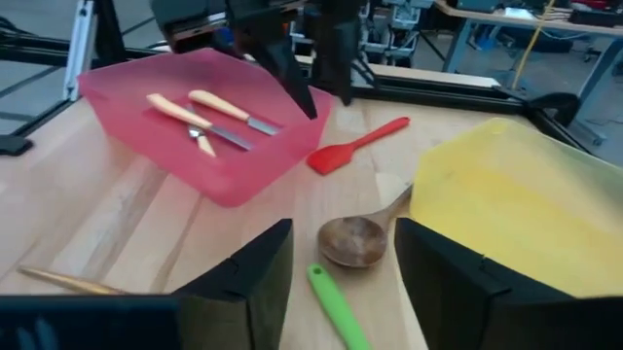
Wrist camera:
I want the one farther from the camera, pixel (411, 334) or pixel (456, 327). pixel (411, 334)
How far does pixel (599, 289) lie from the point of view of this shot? about 283 mm
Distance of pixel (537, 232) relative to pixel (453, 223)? about 113 mm
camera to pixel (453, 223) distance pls about 297 mm
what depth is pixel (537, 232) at about 332 mm
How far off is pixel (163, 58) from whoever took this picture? about 436 mm
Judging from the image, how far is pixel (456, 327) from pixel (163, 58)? about 481 mm
